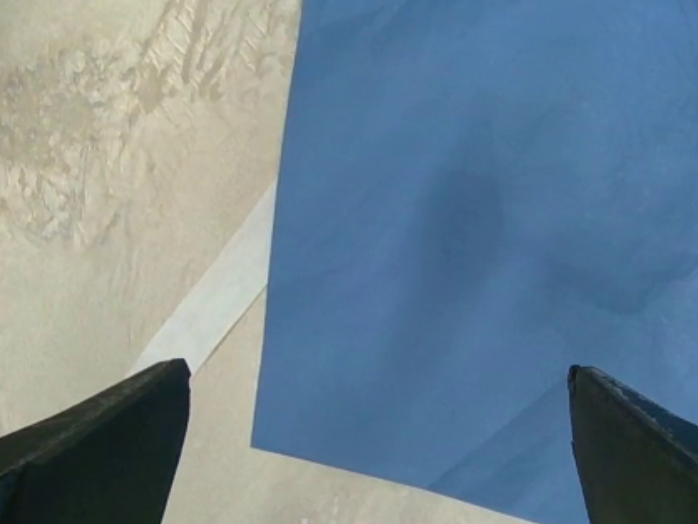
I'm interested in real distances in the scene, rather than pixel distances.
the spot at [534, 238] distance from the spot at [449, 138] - 5.3 cm
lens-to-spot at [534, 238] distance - 25.6 cm
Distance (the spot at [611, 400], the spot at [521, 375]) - 15.2 cm
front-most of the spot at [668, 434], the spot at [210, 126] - the spot at [668, 434]
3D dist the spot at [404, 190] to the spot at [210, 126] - 8.9 cm
